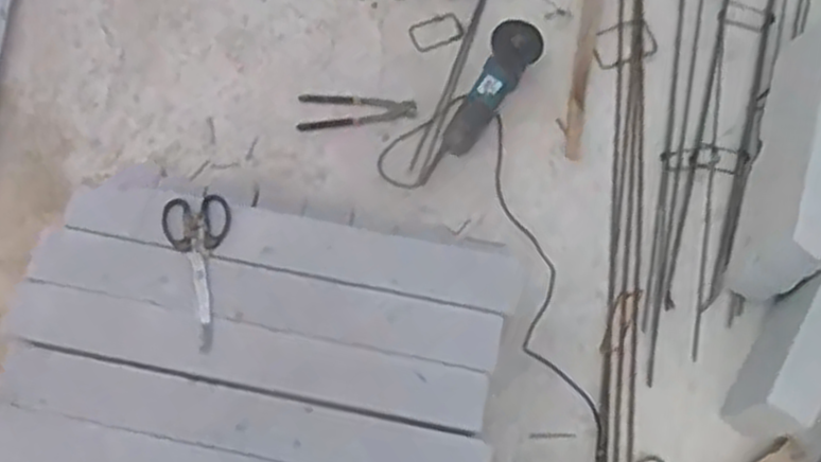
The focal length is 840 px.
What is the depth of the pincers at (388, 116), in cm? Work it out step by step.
Opposite edges: (300, 101), (415, 102)
Physical size across the line of sight ≈ 21.7 cm
Size in the image = √((415 − 300)² + (102 − 101)²) = 115 px
Distance = focal length × physical size / size in the image = 840 × 21.7 / 115 = 158.5 cm
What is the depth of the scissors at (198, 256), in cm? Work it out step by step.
Opposite edges: (204, 195), (204, 353)
Physical size across the line of sight ≈ 19.9 cm
Size in the image = 353 − 195 = 158 px
Distance = focal length × physical size / size in the image = 840 × 19.9 / 158 = 105.8 cm
